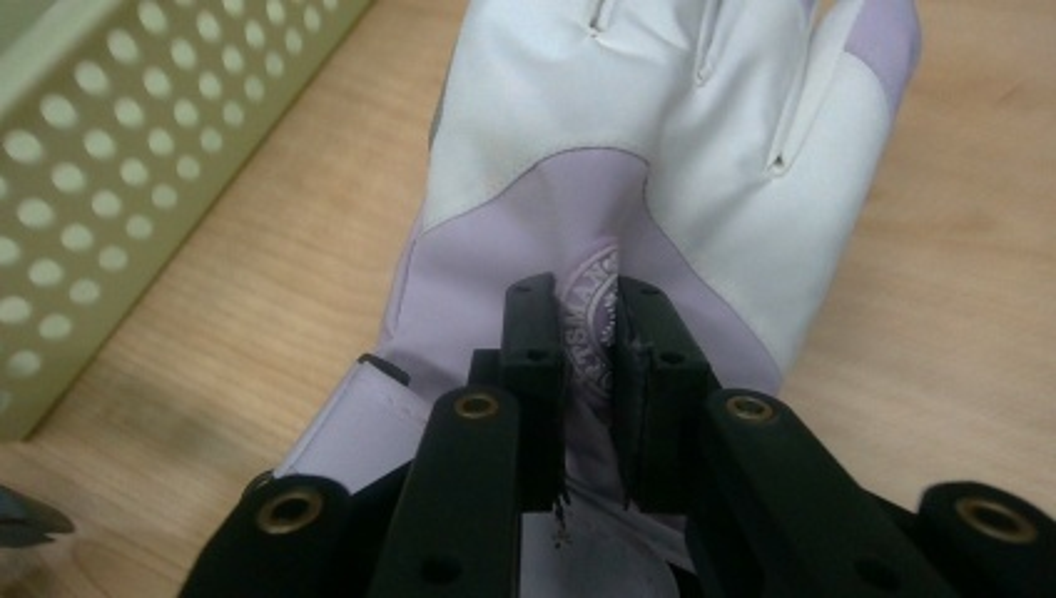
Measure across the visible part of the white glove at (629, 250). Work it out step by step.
True size ≈ 8.8 cm
Endpoints: (432, 169), (808, 324)
Apparent size = √((808 - 432)² + (324 - 169)²) = 407 px
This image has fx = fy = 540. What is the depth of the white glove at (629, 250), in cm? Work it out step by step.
Depth = focal length · true size / apparent size = 540 · 8.8 / 407 = 11.7 cm
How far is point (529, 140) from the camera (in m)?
0.098
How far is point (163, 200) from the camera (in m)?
0.210
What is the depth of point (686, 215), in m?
0.109
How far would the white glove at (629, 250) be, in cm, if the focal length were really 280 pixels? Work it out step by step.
Depth = focal length · true size / apparent size = 280 · 8.8 / 407 = 6.1 cm
